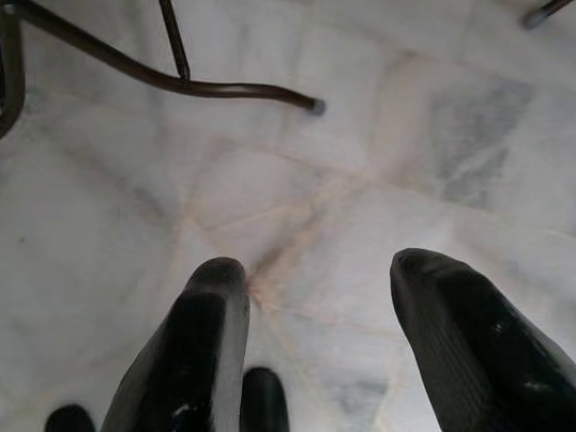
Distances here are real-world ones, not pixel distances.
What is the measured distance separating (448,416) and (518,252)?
0.693 metres

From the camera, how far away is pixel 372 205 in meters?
0.694

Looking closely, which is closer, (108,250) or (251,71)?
(108,250)

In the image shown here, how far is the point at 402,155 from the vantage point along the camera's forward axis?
0.721 m

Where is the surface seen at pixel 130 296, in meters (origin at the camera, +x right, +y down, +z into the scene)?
(-0.242, 0.125, 0.657)

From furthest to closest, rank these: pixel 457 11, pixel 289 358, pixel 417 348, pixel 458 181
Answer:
pixel 457 11 > pixel 458 181 > pixel 289 358 > pixel 417 348

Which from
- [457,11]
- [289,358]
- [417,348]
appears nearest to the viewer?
[417,348]

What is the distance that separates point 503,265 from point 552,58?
0.431 m

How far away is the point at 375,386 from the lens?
626 millimetres

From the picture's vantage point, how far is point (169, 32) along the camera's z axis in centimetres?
64.4

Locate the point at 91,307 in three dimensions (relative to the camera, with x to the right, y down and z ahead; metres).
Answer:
(-0.301, 0.141, 0.654)

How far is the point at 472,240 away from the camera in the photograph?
26.88 inches

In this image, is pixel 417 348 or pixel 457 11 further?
pixel 457 11

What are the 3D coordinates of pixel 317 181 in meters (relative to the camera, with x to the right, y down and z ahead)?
(0.047, -0.055, 0.703)

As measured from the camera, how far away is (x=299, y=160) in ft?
2.335

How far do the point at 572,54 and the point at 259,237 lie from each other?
2.250 feet

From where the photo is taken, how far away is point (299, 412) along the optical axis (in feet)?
2.023

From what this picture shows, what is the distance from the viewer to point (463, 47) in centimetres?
81.4

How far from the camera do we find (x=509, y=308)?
6.9 centimetres

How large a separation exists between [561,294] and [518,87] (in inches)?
14.86

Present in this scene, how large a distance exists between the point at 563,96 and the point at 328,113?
17.29 inches

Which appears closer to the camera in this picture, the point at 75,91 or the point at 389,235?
the point at 389,235

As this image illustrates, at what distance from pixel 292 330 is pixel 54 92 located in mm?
613
